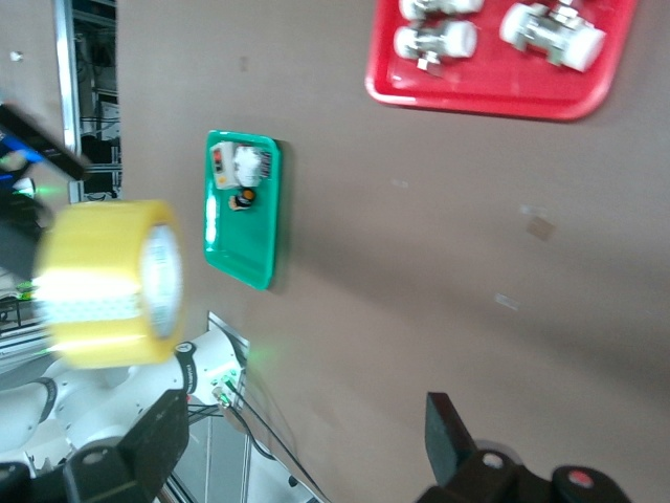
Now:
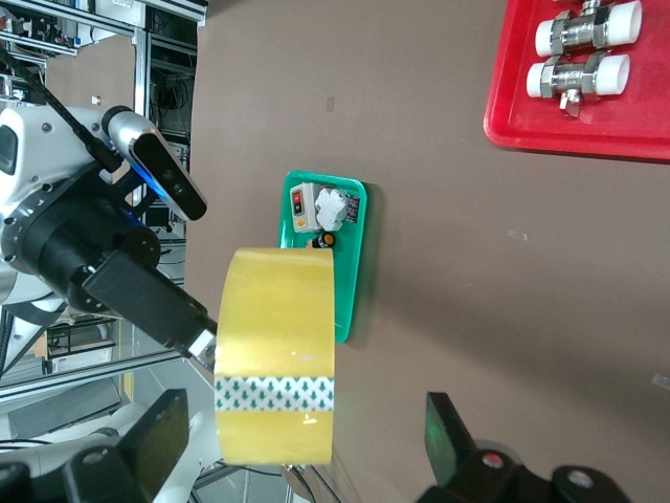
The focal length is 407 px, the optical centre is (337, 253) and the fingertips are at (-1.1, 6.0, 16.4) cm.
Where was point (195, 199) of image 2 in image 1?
[71, 162]
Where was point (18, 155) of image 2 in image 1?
out of view
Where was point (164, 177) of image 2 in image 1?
[34, 142]
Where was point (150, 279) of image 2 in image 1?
[11, 231]
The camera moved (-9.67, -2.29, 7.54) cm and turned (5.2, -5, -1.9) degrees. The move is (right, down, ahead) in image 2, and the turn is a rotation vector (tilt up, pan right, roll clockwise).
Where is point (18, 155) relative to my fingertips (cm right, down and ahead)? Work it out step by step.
Match in image 1: out of view, so can't triangulate
Estimated depth: about 24.7 cm
Right of the camera: about -19.7 cm
Down from the camera: about -6.0 cm
Offset = (right, down, depth) - fingertips = (-19.7, -6.0, 24.7) - (-1.1, 6.0, 16.4) = (-18.6, -12.0, 8.3) cm
Is that point where the fingertips would close? no
